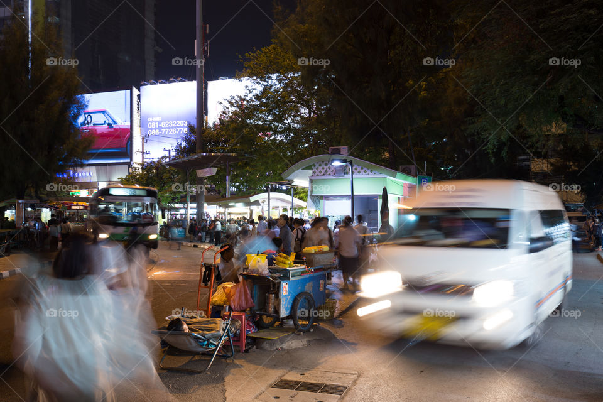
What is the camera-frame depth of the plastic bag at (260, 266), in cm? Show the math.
Edges: (248, 267), (268, 267)
Real size across the view: about 28.4 cm
Size in the image = 268 - 248 = 20 px
Focal length: about 460 px
Distance from the camera = focal length * real size / size in the image = 460 * 28.4 / 20 = 653.2 cm
